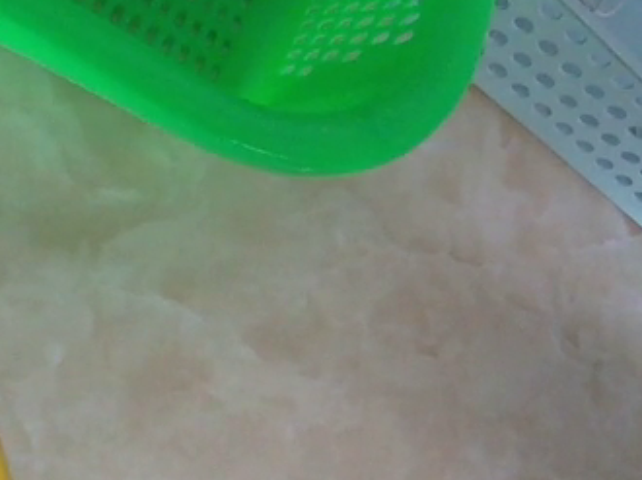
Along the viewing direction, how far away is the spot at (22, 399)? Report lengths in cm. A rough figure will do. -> 24 cm
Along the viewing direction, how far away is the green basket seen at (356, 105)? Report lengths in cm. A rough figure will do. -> 21 cm
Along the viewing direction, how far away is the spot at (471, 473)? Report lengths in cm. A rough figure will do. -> 32 cm
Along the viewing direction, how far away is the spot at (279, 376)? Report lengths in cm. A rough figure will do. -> 28 cm
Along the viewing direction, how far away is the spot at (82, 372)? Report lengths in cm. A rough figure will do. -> 25 cm
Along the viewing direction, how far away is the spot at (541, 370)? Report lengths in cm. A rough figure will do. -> 35 cm
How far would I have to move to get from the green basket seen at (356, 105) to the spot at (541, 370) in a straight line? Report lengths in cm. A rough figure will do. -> 19 cm
